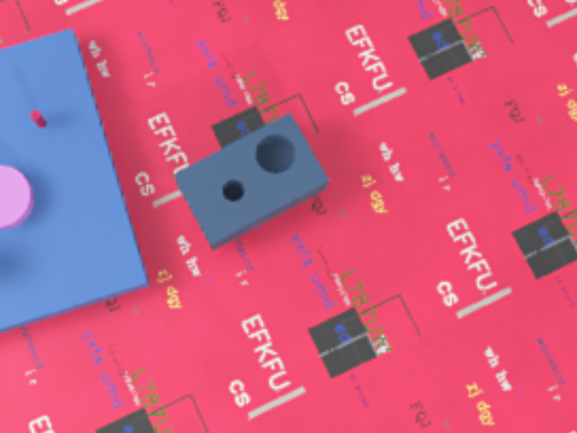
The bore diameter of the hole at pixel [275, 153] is 2.7 centimetres.
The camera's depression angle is 81 degrees.
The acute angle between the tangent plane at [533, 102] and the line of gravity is 90 degrees.
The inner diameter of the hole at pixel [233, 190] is 1.5 centimetres.
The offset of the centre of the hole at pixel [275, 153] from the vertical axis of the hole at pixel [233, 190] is 3.8 centimetres.
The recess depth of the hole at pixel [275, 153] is 1.5 centimetres.
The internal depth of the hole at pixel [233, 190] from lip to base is 1.9 centimetres.
